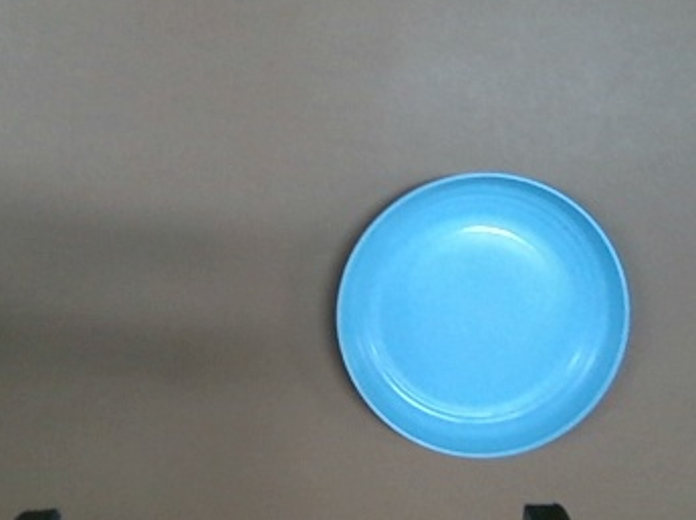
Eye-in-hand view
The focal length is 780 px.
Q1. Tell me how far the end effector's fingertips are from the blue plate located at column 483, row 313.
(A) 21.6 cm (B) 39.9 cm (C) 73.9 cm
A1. (B)

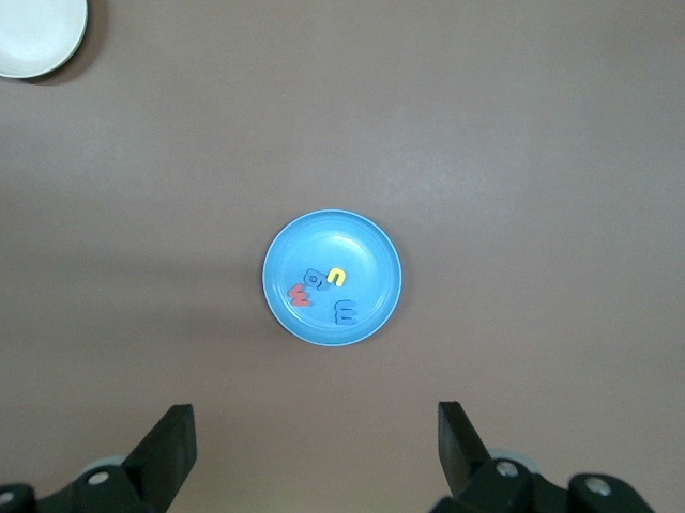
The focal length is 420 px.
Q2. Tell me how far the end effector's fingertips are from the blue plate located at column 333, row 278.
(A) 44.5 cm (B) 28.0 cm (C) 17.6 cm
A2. (A)

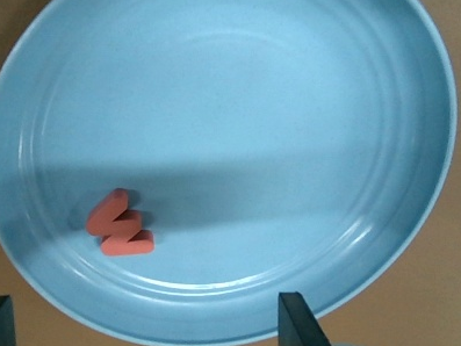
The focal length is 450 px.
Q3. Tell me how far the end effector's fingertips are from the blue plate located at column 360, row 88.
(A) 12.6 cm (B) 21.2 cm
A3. (A)

